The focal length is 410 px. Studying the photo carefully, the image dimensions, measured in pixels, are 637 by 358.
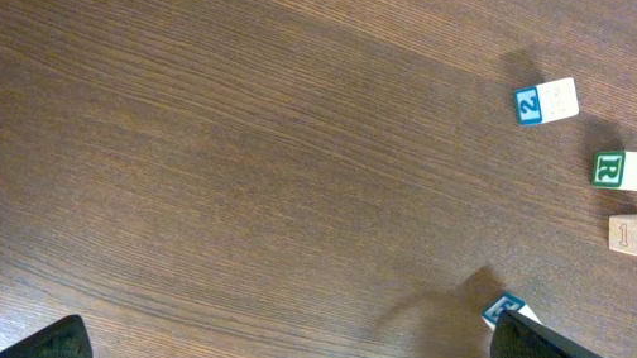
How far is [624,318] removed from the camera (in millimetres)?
379

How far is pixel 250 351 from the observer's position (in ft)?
1.091

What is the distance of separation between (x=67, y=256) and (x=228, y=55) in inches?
8.02

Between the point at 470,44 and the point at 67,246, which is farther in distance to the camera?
the point at 470,44

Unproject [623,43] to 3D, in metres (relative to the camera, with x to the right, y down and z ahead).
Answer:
(0.262, -0.116, 0.370)

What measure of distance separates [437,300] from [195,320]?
20.5 cm

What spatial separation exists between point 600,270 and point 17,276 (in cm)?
49.3

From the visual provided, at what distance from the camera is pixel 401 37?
343 millimetres

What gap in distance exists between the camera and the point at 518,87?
358 mm

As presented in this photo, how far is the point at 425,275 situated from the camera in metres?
0.351

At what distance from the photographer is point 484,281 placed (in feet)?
1.178

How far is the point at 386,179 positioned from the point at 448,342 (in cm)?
15.2

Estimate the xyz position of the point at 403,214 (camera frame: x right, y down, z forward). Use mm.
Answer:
(71, 30, 347)

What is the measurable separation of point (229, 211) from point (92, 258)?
11.4 cm

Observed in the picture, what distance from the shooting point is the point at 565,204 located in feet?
1.205

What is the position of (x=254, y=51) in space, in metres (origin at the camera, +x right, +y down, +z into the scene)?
(-0.051, -0.101, 0.327)

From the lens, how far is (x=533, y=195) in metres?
0.363

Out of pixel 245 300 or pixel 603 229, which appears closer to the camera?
pixel 245 300

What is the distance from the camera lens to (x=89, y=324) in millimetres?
314

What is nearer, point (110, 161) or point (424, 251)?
point (110, 161)

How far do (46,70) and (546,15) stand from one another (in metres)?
0.410
